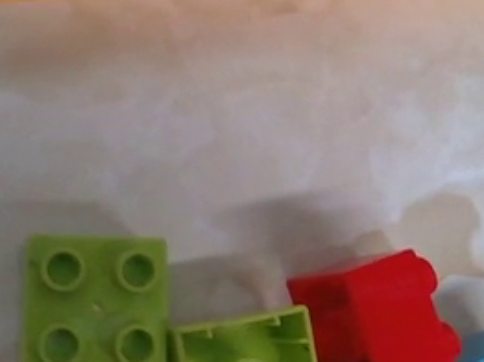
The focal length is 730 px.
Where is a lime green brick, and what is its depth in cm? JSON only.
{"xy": [98, 292], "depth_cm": 15.8}
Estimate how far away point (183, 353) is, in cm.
15.8
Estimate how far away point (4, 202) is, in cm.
17.7
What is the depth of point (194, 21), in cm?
19.6
